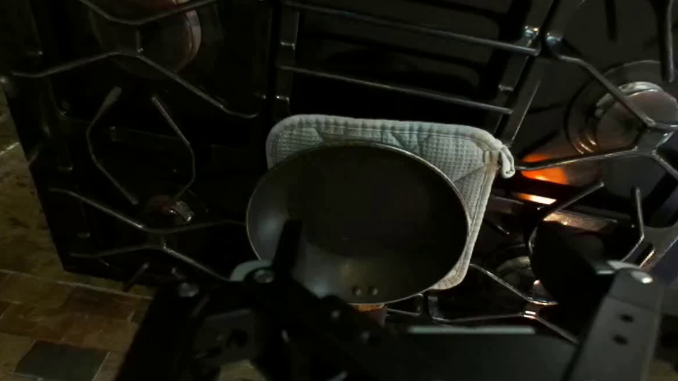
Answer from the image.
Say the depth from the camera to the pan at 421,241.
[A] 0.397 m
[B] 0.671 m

A

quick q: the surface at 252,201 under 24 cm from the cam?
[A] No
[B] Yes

A

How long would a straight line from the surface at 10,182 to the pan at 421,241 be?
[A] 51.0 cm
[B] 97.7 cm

A

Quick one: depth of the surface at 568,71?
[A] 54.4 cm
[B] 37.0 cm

B

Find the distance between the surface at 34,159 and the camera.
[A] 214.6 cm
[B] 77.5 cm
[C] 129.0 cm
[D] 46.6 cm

D

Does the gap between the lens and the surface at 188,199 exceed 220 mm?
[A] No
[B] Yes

B

